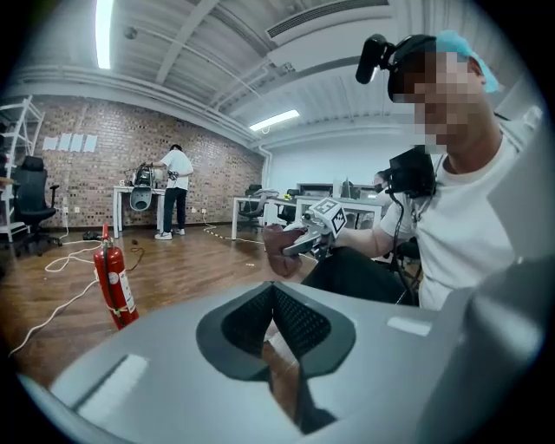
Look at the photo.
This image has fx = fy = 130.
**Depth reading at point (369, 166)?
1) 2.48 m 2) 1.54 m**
1

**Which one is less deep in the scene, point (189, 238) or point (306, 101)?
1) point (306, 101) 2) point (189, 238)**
2

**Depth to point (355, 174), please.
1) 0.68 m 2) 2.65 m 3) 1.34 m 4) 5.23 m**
2

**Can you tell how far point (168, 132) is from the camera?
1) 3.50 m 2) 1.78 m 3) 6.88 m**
2

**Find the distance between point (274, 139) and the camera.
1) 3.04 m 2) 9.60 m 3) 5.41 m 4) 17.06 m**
1

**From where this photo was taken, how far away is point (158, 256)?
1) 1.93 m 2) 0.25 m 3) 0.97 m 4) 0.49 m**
3

